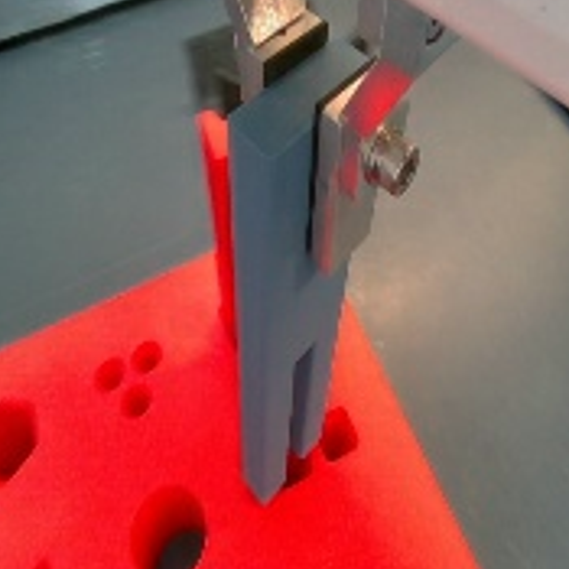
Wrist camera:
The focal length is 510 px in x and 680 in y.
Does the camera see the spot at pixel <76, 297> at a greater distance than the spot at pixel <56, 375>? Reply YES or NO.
YES
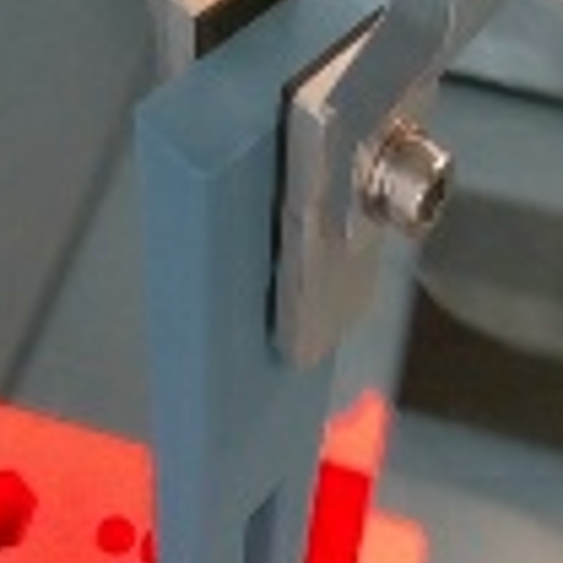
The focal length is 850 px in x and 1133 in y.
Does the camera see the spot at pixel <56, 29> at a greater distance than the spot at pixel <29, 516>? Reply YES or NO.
YES
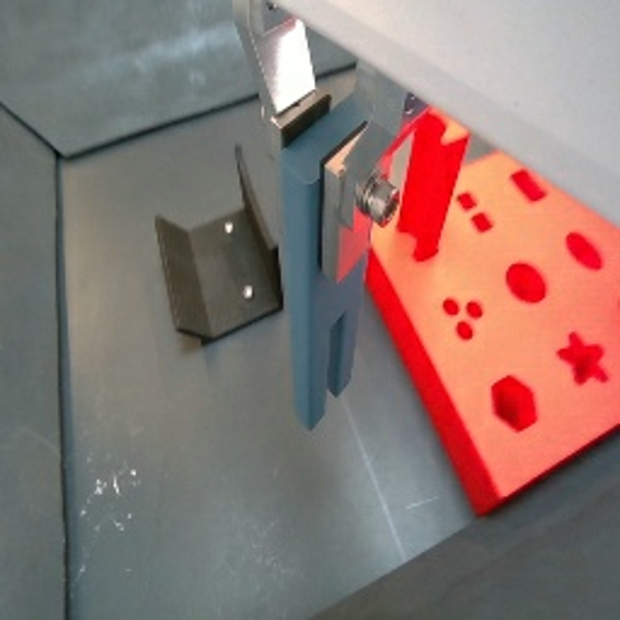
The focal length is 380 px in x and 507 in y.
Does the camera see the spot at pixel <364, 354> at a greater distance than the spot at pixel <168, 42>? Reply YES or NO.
NO
